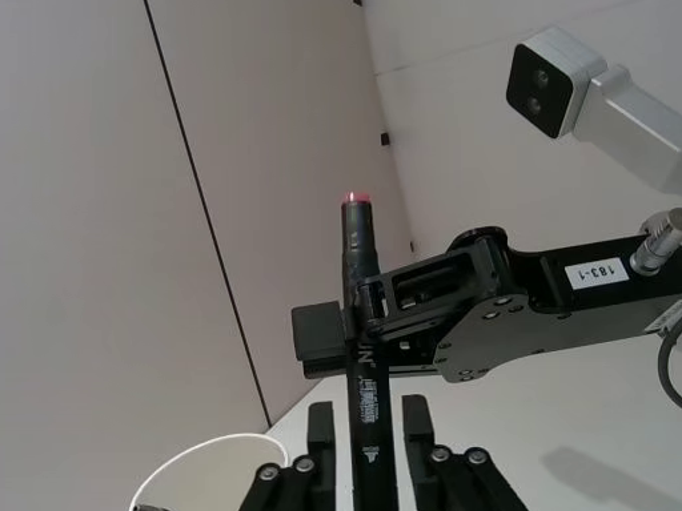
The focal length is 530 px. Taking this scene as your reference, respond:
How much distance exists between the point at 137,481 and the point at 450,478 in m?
0.357

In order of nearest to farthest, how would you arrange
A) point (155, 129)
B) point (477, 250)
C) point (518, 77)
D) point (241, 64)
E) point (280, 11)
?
point (477, 250)
point (518, 77)
point (155, 129)
point (241, 64)
point (280, 11)

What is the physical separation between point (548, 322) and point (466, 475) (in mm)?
69

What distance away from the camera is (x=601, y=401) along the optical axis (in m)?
0.489

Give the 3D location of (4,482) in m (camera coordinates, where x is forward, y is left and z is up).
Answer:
(0.339, 0.215, -0.145)

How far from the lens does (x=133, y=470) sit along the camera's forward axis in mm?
417

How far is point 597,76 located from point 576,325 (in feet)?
0.421

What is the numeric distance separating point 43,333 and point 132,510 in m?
0.170

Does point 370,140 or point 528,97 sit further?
point 370,140

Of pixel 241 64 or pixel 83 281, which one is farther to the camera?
pixel 241 64

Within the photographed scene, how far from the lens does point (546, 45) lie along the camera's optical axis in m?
0.253

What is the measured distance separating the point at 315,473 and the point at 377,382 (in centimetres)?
3.6

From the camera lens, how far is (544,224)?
2.374ft

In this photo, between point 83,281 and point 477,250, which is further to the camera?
point 83,281

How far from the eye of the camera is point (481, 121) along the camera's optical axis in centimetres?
72.4

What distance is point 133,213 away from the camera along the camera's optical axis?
0.433m

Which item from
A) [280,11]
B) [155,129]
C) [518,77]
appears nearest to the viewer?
[518,77]

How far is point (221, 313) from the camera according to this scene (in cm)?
50.8

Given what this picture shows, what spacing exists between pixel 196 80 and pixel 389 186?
15.27 inches

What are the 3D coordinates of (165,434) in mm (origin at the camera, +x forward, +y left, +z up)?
(444, 147, -150)

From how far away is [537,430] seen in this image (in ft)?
1.512

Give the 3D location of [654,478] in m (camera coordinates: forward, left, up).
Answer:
(0.379, -0.228, -0.162)

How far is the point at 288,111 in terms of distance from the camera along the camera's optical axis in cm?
61.7
